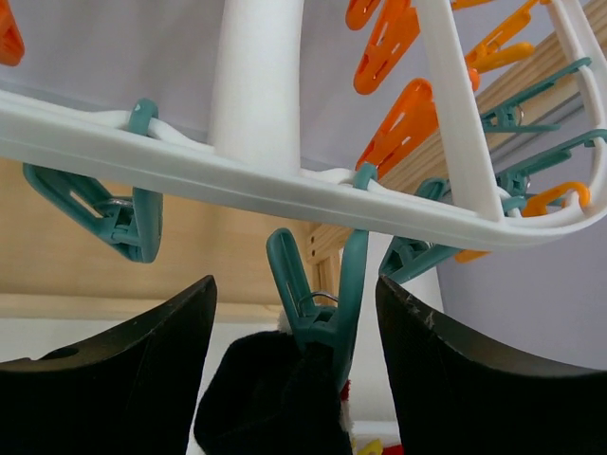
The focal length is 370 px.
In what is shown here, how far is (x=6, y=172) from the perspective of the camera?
466 mm

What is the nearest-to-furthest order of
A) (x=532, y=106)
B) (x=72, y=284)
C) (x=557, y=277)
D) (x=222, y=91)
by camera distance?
(x=222, y=91), (x=532, y=106), (x=72, y=284), (x=557, y=277)

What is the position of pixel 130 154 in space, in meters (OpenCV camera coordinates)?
(-0.039, -0.017, 0.082)

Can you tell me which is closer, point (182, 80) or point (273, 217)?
point (182, 80)

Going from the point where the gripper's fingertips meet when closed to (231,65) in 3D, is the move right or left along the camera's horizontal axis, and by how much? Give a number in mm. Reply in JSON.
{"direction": "left", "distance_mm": 18}

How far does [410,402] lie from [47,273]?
1.575 ft

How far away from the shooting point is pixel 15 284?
1.393ft

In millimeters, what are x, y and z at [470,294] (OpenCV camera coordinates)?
(318, 121, 701)

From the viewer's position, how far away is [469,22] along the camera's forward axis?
46.7 cm

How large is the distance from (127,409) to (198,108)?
57.7 cm

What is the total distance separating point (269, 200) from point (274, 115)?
2.6 cm

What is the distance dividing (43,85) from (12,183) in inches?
6.60

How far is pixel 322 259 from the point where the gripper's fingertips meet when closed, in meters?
0.436

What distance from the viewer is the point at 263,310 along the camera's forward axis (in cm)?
49.1

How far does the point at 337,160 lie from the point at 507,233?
0.617 m

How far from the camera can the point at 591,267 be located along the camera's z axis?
52.3cm

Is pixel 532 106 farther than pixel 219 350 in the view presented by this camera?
No

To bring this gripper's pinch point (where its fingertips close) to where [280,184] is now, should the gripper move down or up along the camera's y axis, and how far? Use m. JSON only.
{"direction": "up", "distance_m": 0.032}

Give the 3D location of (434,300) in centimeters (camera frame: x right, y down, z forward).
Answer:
(24.6, 13.0, 69.5)

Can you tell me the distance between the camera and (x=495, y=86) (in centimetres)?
31.3

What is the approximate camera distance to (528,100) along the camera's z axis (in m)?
0.281

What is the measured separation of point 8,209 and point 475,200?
0.532 m

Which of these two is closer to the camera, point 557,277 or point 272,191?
point 272,191

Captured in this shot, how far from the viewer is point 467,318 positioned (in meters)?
0.699

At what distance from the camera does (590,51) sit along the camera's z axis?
0.722ft

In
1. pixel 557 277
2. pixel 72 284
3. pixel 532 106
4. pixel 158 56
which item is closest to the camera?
pixel 532 106

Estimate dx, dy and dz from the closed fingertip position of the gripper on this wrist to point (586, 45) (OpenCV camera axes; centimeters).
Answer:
(17.5, -13.2, 7.3)
